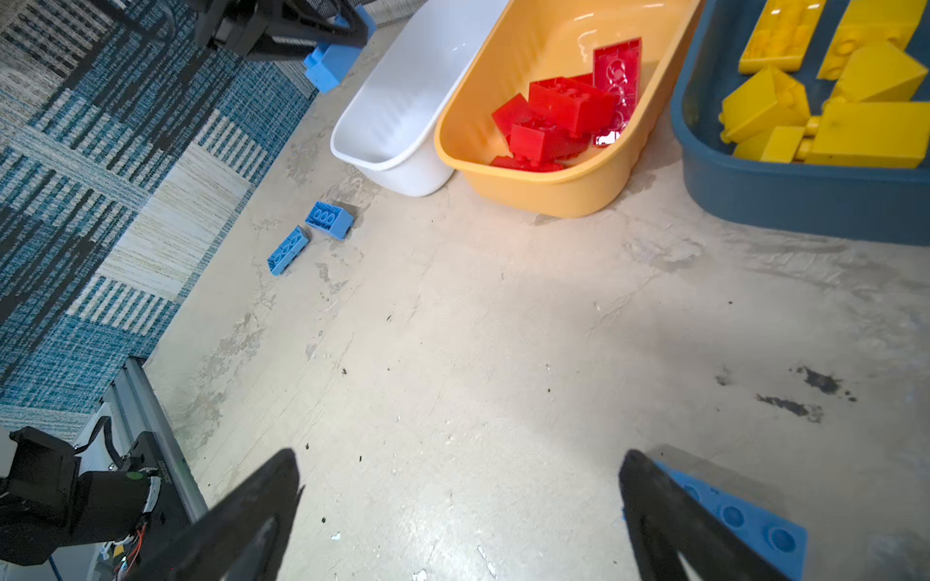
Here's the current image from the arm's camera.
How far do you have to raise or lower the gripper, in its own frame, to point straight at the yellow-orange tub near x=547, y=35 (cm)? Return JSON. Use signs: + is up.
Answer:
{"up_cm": 15.4}
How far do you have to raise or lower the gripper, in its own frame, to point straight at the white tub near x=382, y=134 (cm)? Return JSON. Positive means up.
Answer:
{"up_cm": 6.1}
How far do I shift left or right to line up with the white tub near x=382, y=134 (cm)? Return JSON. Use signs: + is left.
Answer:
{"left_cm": 9.5}
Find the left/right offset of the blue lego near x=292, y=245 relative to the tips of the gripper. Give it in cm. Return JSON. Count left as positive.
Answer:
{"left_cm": 22.0}
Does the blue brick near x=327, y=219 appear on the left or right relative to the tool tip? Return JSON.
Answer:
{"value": "left"}
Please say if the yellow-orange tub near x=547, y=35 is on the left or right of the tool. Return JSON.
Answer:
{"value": "right"}
